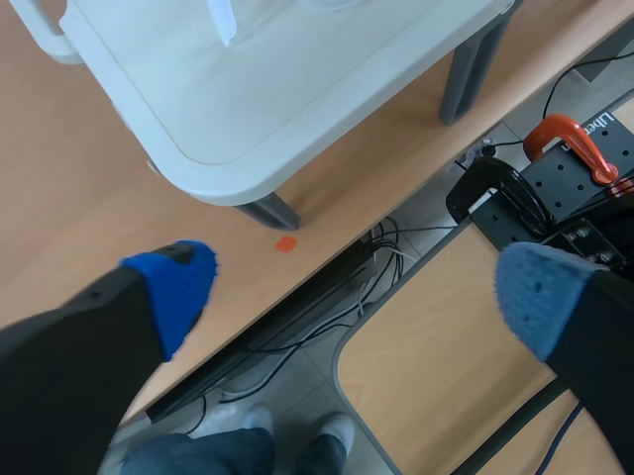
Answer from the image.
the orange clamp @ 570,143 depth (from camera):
41.8 cm
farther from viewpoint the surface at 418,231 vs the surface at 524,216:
The surface at 418,231
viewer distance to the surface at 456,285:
43.4 cm
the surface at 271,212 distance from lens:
37.9 cm
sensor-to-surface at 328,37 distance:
27.0 cm
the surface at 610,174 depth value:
40.3 cm
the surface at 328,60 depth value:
26.8 cm
